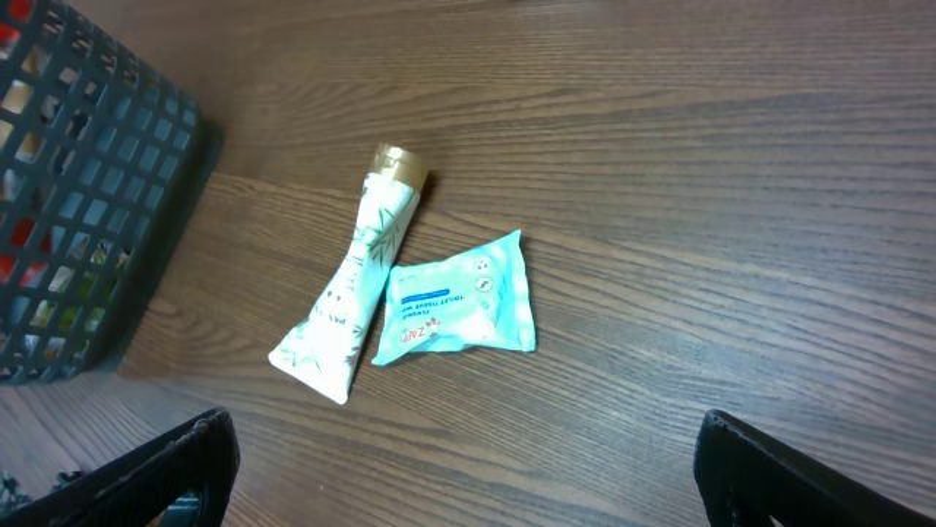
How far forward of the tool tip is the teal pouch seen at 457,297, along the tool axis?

23cm

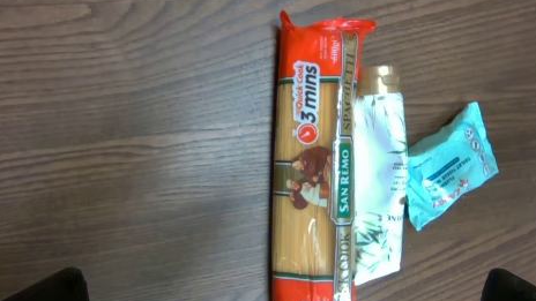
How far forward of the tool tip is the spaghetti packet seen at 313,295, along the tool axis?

18cm

